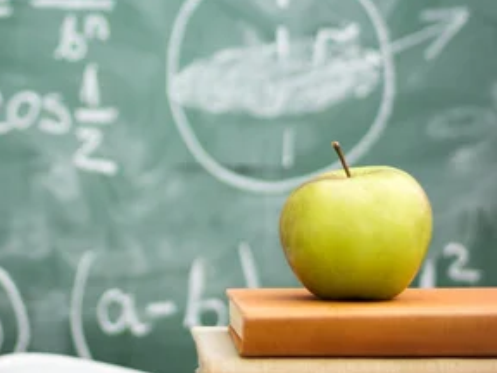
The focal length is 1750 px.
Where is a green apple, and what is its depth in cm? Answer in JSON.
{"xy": [356, 232], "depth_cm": 87.4}
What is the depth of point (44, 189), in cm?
122.6
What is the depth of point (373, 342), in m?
0.846
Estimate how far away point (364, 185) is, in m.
0.883
